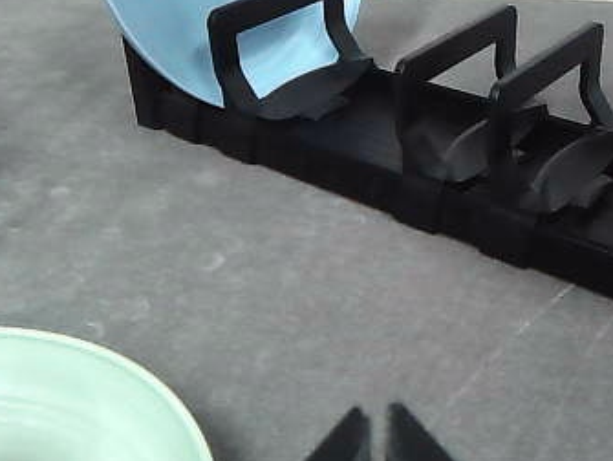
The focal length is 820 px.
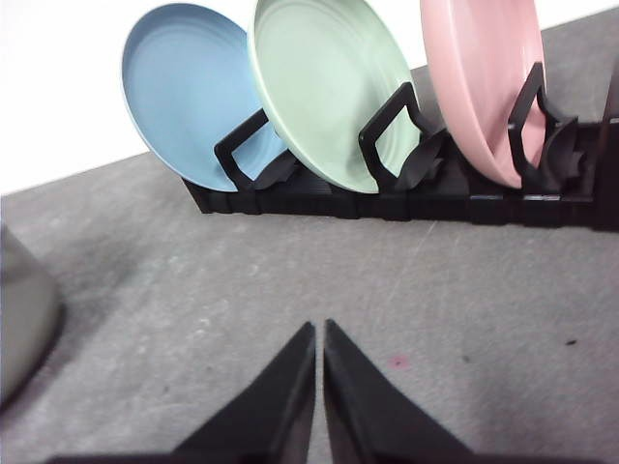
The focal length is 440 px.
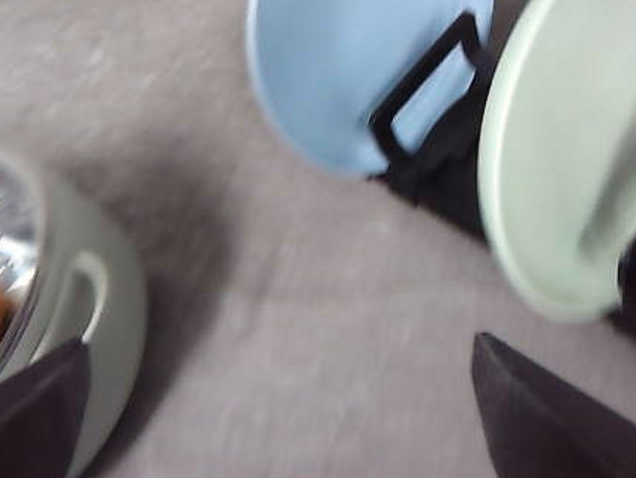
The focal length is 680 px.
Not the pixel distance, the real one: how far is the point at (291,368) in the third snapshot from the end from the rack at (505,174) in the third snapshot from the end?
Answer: That's roughly 13 cm.
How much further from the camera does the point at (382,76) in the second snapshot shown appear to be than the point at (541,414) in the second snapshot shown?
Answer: My estimate is 23 cm.
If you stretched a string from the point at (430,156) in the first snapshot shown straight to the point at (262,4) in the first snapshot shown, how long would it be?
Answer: 14 cm or so.
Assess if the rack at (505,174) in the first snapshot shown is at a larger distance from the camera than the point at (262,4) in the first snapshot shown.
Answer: no
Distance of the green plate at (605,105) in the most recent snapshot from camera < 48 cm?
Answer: yes
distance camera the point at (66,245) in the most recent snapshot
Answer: Depth: 39 cm.
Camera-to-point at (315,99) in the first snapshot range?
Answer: The point at (315,99) in the first snapshot sits about 48 cm away.
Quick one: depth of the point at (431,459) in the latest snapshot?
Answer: Around 40 cm.
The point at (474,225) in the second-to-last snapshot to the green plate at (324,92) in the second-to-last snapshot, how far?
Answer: 17 cm
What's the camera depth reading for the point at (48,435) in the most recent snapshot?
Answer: Looks like 10 cm.
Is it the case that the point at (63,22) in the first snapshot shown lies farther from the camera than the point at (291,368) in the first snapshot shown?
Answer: yes
